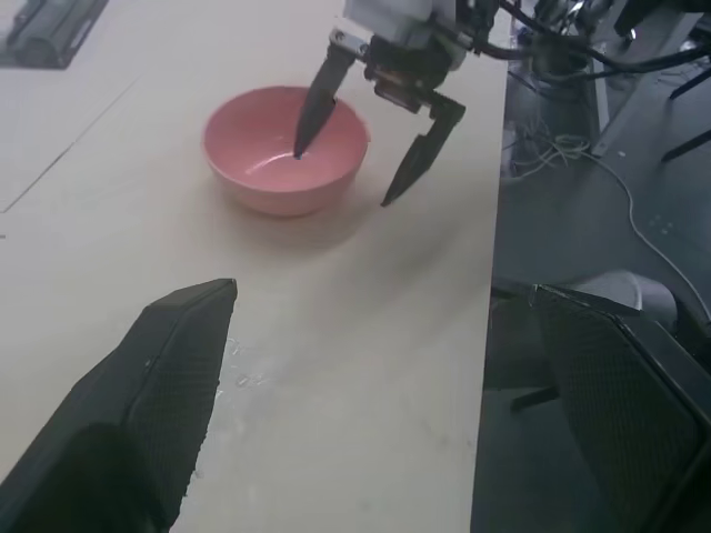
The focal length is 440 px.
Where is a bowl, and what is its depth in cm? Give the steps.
Position in the image: (248, 139)
Edge pixels: (208, 124), (355, 175)
Size in pixels = √((355 - 208)² + (175 - 124)²) = 156 px
Real size ≈ 12.4 cm
Depth = focal length · real size / size in pixels = 440 · 12.4 / 156 = 35.0 cm
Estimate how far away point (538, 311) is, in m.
0.10
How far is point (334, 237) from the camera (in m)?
0.35
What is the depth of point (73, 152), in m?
0.40
